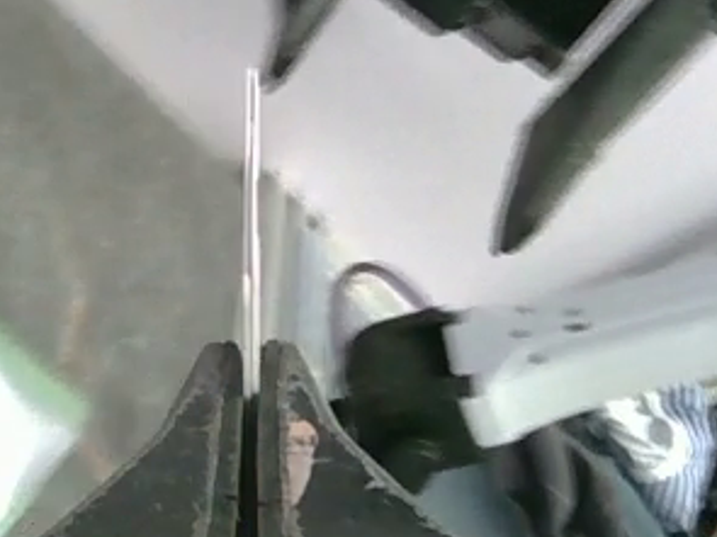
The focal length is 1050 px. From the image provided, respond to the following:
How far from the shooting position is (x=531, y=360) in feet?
1.81

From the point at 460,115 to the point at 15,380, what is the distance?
47.4 centimetres

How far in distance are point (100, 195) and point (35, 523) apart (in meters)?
0.24

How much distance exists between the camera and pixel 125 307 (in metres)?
0.62

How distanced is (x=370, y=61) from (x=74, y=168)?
27.3cm

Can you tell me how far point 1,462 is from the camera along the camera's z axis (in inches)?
18.22

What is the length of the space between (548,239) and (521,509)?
0.23m

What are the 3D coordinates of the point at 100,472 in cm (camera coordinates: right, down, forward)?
(-13.2, 10.4, 53.0)

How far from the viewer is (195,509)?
0.282 feet

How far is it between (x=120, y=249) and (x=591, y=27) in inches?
15.66

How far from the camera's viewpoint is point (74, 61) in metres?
0.70

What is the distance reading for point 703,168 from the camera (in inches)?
34.23

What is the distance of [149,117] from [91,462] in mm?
307

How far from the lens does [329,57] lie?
0.81 meters

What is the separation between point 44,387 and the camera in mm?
496

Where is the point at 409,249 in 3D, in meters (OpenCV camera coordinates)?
(0.042, -0.018, 0.934)

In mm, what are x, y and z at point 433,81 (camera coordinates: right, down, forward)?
(57, -147, 829)

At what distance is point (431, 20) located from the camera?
0.31 meters
